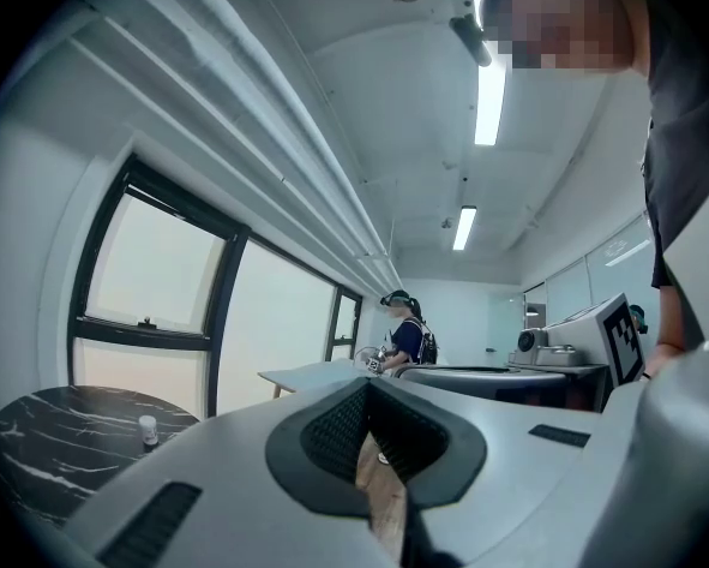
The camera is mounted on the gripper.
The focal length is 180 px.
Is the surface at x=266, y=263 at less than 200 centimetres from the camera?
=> yes
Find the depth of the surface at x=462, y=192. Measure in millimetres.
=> 2335 millimetres
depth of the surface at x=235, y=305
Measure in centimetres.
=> 129 centimetres
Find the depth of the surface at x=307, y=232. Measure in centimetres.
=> 153 centimetres
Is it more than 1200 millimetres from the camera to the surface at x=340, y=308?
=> yes
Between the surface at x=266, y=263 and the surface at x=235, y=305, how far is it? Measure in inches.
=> 18 inches
